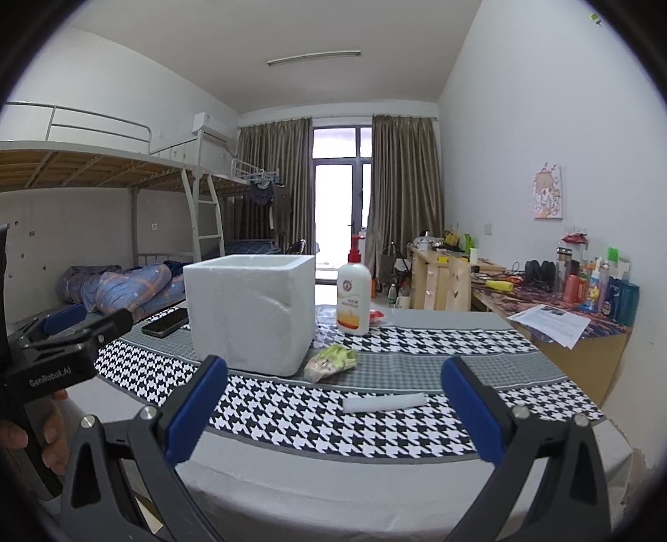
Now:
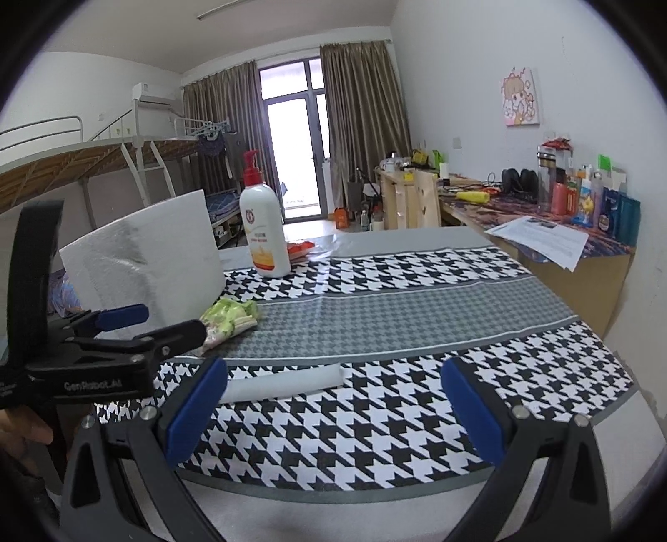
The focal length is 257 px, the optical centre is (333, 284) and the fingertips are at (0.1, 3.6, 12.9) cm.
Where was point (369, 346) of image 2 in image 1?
[436, 386]
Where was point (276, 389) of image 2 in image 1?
[383, 405]
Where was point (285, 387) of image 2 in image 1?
[389, 405]
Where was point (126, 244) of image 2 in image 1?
[282, 289]
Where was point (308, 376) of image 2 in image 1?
[404, 399]
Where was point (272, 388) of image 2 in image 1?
[380, 405]
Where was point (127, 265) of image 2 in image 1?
[275, 304]
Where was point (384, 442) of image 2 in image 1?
[454, 433]
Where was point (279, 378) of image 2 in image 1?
[385, 399]
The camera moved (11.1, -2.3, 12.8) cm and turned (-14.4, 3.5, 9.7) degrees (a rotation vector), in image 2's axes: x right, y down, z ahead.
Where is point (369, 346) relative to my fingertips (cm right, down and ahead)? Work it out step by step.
Same point in image 1: (436, 386)
Lens distortion: too large to triangulate
Depth ≈ 23.7 cm
Right of the camera ≈ 3.3 cm
Down from the camera ≈ 5.9 cm
From the fingertips = (right, down, depth) - fingertips = (3.3, 5.9, 23.7) - (0.1, 3.6, 12.9) = (3.2, 2.3, 10.8) cm
Is that point where the fingertips would close? no
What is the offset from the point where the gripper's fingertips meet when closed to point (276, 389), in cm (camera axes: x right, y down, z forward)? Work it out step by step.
Same point in image 1: (383, 405)
Lens distortion: too large to triangulate
Depth ≈ 19.1 cm
Right of the camera ≈ -4.7 cm
Down from the camera ≈ 8.5 cm
From the fingertips = (right, down, depth) - fingertips = (-4.7, 8.5, 19.1) - (0.1, 3.6, 12.9) = (-4.8, 4.9, 6.2) cm
Is that point where the fingertips would close? no
